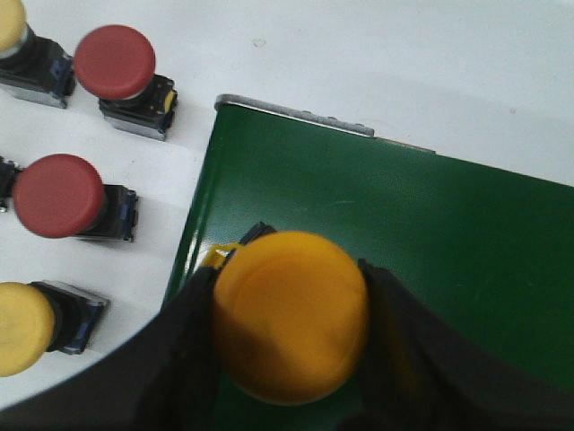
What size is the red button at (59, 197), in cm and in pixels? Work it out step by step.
True size ≈ 3.7 cm
Edges: (59, 154), (59, 237)
Size in the image = 237 − 154 = 83 px
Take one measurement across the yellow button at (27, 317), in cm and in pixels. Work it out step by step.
True size ≈ 3.4 cm
Edges: (27, 285), (27, 367)
Size in the image = 367 − 285 = 82 px
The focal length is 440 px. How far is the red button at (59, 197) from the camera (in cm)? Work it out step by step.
Distance = focal length × true size / size in the image = 440 × 3.7 / 83 = 19.6 cm
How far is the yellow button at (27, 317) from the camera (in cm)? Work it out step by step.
Distance = focal length × true size / size in the image = 440 × 3.4 / 82 = 18.2 cm
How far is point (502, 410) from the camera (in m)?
0.06
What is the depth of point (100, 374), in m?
0.07
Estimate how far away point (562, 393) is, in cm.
6.6
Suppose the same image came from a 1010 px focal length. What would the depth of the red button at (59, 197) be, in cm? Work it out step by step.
Distance = focal length × true size / size in the image = 1010 × 3.7 / 83 = 45.0 cm
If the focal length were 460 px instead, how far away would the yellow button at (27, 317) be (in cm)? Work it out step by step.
Distance = focal length × true size / size in the image = 460 × 3.4 / 82 = 19.1 cm
